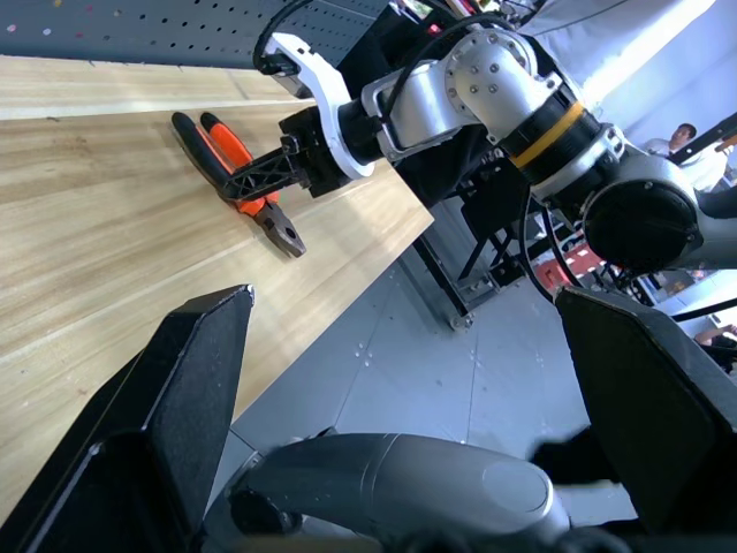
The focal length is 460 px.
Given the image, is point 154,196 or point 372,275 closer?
point 154,196

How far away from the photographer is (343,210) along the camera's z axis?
0.516 metres

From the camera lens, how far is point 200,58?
1.525 feet

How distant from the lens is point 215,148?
1.333 ft

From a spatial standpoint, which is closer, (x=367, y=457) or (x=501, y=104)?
(x=501, y=104)

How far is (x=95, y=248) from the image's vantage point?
0.276 meters

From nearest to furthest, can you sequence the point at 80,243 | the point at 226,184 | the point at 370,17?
1. the point at 80,243
2. the point at 226,184
3. the point at 370,17

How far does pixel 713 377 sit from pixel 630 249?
0.845 feet

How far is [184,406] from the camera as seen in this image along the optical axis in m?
0.067

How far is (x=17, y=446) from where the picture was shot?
0.200 m

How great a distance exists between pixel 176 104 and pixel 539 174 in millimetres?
316

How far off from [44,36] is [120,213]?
0.478 ft

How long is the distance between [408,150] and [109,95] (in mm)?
238

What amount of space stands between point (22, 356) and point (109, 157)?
6.34 inches

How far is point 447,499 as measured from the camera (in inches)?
14.86

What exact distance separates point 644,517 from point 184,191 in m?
0.353

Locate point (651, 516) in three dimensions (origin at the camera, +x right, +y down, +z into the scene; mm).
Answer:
(45, 38, 72)

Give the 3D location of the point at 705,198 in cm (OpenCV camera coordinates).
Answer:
(21.2, -5.0, 28.3)

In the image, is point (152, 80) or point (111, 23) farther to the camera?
point (152, 80)

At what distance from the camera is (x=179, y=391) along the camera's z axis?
0.216 ft

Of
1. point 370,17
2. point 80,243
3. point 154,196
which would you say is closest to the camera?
point 80,243

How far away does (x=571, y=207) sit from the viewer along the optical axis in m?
0.307

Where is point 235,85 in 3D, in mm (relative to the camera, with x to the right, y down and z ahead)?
(-146, -212, 497)
